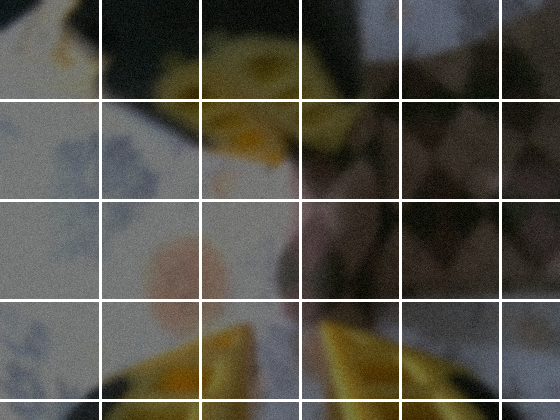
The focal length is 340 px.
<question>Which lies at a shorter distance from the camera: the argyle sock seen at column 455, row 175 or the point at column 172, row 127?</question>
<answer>The point at column 172, row 127 is closer.</answer>
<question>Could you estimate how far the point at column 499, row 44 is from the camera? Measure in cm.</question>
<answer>The depth is 11.9 centimeters.</answer>
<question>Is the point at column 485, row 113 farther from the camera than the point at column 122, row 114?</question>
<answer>No.</answer>
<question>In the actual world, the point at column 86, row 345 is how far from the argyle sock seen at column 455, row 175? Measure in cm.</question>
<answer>It's about 15.4 centimeters.</answer>
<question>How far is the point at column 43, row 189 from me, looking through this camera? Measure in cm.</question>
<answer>15.3 centimeters or so.</answer>
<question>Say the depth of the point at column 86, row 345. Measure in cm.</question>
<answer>Depth: 13.6 centimeters.</answer>
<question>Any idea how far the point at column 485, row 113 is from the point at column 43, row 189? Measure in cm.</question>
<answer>Straight line: 18.3 centimeters.</answer>
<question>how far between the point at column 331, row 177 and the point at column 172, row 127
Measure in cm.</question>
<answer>About 4.9 centimeters, straight-line.</answer>
